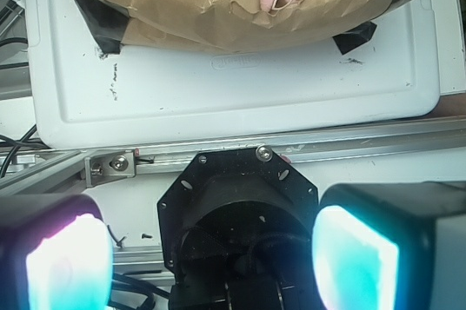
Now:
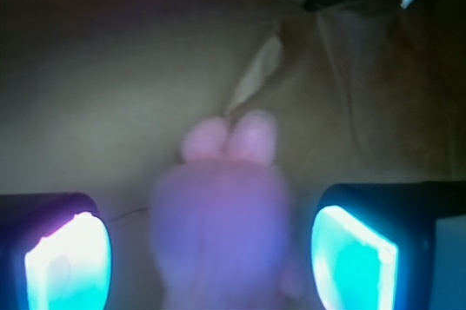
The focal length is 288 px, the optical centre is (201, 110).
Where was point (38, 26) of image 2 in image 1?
out of view
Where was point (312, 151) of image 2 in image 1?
out of view
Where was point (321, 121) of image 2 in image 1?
out of view
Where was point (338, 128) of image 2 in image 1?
out of view
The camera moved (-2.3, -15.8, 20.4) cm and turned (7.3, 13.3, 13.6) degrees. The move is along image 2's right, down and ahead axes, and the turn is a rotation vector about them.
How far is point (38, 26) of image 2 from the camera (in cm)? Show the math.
Match in image 1: out of view, so can't triangulate
Depth by eye ≈ 9.0 cm
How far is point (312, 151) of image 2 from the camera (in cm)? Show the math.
Match in image 1: out of view, so can't triangulate
Depth by eye ≈ 11.5 cm
